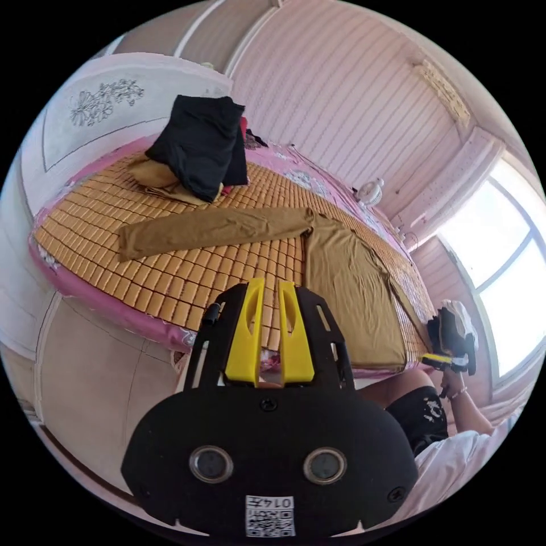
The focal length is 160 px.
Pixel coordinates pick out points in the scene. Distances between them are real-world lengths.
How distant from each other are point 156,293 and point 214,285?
11.4 centimetres

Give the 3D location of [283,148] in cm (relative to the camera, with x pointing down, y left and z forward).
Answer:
(-134.3, -7.8, 131.6)

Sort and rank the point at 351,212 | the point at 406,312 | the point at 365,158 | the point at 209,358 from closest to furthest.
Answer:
the point at 209,358
the point at 406,312
the point at 351,212
the point at 365,158

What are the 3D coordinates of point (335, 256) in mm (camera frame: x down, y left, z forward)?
(-86, -220, 561)

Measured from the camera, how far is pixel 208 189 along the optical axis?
0.38 m

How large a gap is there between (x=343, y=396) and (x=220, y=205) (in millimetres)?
510

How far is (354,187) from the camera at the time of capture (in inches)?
70.73

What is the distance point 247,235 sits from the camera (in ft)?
1.35

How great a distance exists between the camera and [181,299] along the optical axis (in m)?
0.26

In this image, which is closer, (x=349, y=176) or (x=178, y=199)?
(x=178, y=199)

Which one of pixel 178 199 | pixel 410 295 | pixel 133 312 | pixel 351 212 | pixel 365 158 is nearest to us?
pixel 133 312

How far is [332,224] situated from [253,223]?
418 millimetres

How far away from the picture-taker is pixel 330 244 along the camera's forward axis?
594 millimetres

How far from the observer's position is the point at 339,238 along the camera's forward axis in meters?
0.66

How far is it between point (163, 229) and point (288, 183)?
68.8 centimetres

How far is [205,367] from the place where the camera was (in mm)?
61

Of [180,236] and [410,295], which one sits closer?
[180,236]

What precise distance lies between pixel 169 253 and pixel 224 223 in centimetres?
16.3

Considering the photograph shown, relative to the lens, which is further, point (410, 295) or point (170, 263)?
point (410, 295)

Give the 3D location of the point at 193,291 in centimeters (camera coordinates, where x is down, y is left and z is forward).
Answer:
(2.2, 15.6, 27.9)

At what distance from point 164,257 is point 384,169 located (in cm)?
253.4

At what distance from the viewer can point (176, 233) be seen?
12.53 inches

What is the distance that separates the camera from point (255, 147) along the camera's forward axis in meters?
0.92
